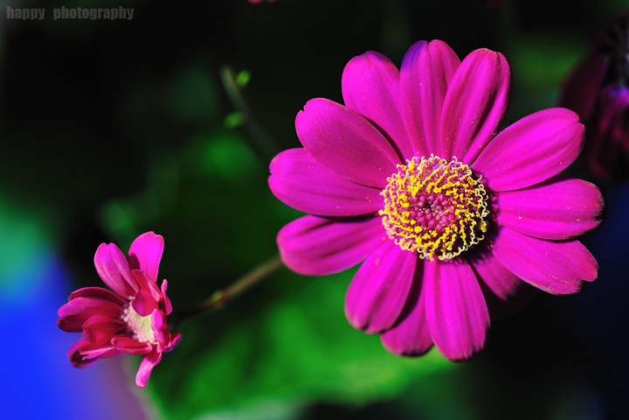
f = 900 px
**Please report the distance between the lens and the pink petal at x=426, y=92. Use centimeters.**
Around 12 cm.

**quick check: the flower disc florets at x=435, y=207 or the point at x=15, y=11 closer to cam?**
The flower disc florets at x=435, y=207.

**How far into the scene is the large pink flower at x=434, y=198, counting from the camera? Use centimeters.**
Around 13 cm.

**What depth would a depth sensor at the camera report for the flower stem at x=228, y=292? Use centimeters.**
Around 14 cm.

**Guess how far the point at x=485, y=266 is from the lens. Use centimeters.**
Around 13 cm.

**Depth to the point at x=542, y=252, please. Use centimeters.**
Around 12 cm.

